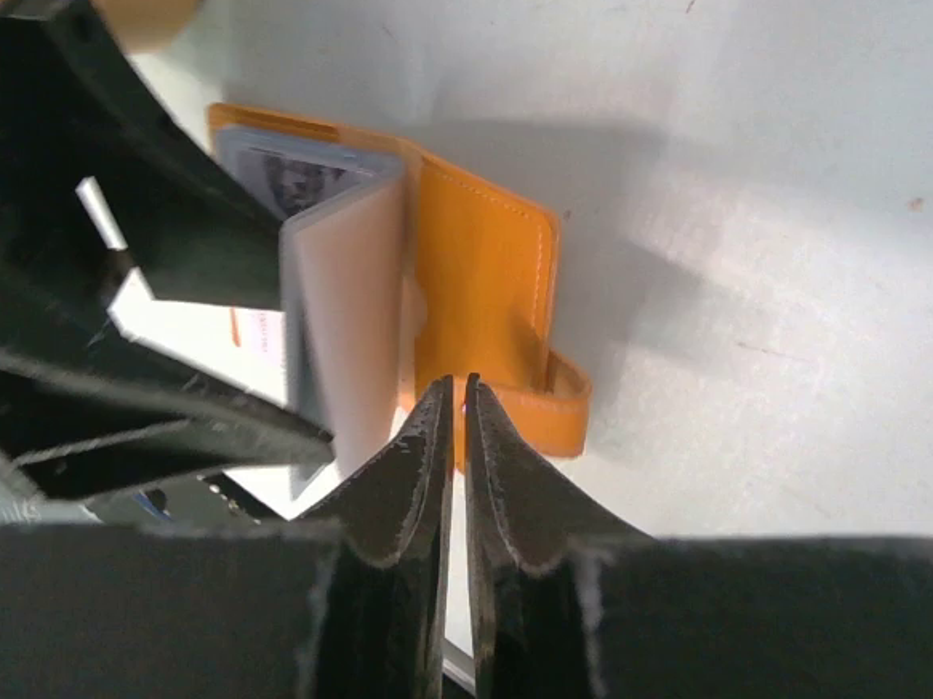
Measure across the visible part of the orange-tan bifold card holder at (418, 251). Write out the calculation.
True span ≈ 7.2 cm
Opposite edges: (285, 302), (558, 248)
Span in the image = sqrt((558 - 285)^2 + (302 - 248)^2) = 278 px
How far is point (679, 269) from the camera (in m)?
0.190
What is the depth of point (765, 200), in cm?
17.1
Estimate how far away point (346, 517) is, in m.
0.078
